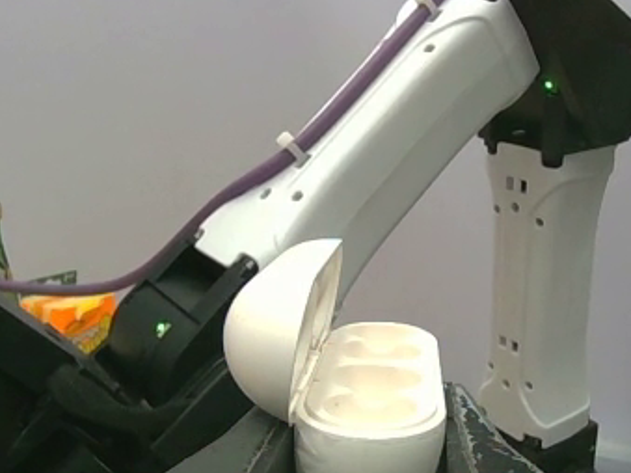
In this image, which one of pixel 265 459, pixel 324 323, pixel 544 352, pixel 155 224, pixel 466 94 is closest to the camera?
pixel 265 459

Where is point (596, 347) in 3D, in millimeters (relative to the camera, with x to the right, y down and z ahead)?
(307, 121, 757)

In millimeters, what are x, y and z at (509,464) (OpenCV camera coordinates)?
(26, 31, 94)

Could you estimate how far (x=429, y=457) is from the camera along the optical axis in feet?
0.353

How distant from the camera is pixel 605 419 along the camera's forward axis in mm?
769

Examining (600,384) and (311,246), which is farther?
(600,384)

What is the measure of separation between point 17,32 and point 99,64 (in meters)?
0.102

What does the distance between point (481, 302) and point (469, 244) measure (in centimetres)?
6.6

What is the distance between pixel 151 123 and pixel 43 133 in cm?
13.4

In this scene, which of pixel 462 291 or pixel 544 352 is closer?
pixel 544 352

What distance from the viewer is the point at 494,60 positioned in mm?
342

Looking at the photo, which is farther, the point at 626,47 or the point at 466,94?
the point at 626,47

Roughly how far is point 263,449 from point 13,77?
0.873 meters

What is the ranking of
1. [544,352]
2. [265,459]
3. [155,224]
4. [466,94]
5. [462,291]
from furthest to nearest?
[155,224] > [462,291] > [544,352] > [466,94] > [265,459]

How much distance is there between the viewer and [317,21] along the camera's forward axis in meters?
0.778

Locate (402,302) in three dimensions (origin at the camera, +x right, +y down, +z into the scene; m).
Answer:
(0.099, 0.074, 0.807)

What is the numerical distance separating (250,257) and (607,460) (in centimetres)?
59.6

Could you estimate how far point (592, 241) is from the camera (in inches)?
16.52

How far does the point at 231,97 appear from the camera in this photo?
818 mm

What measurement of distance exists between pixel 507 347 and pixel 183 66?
0.525m

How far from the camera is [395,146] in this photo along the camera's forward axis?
1.076 feet

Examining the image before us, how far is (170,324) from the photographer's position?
29.9 centimetres

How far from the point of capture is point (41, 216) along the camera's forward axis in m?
0.907
